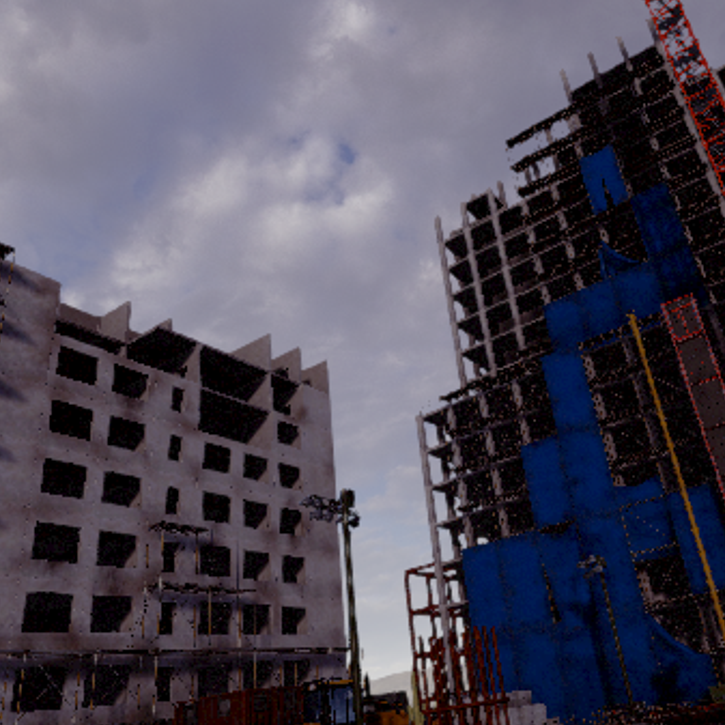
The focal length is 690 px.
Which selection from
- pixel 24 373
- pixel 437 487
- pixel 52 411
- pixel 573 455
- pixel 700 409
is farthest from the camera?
pixel 437 487

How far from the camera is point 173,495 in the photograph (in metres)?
54.8

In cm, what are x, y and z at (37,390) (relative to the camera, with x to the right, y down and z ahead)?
(-2027, 181, 4664)

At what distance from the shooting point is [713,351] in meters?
55.0

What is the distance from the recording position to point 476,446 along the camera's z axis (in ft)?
241

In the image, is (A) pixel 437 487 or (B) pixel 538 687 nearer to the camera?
(B) pixel 538 687

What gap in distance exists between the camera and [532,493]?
2439 inches

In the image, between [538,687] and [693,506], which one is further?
[538,687]

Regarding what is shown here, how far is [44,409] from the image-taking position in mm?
46488

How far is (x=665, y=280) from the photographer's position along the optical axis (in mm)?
64085

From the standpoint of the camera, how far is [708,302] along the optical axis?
60678 mm

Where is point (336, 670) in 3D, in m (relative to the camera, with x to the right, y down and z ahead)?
(-1.80, 25.58, 57.83)

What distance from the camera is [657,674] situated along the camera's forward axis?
50493mm

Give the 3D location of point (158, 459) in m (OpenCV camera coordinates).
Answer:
(-14.34, 7.02, 51.80)

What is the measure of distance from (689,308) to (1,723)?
55516mm

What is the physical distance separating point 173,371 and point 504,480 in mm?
34429

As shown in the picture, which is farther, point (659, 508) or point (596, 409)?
point (596, 409)

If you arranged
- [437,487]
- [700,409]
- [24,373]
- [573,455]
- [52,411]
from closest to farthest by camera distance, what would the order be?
[24,373], [52,411], [700,409], [573,455], [437,487]

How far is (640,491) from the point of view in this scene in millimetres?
55581

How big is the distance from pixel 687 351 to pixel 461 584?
32.7 metres

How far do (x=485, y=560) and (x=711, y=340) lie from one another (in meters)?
28.3

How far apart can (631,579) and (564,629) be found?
6991mm

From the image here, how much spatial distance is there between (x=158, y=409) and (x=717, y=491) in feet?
143
